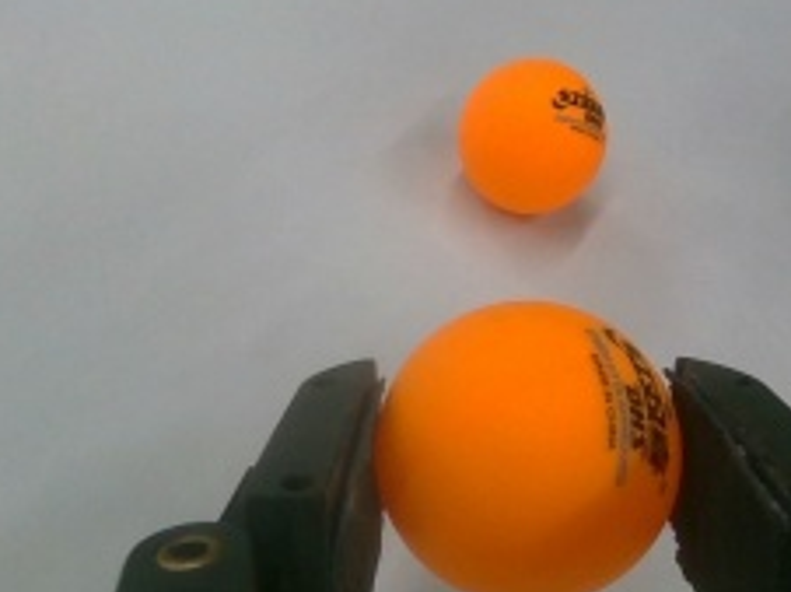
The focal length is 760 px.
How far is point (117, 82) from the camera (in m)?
0.214
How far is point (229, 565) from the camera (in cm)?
6.5
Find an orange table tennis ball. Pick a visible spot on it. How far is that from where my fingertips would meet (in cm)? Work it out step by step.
Where the fingertips would meet: pixel (516, 425), depth ≈ 11.4 cm
Orange table tennis ball: pixel (526, 436), depth ≈ 7.4 cm
Forward = object depth - fingertip depth = 7.4 - 11.4 = -4.0 cm
Right of the fingertips ≈ -0.2 cm
Down from the fingertips ≈ -0.2 cm
Straight-line distance = sqrt(forward^2 + right^2 + down^2) = sqrt((-4.0)^2 + (-0.2)^2 + (-0.2)^2) = 4.0 cm
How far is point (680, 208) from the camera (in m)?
0.234
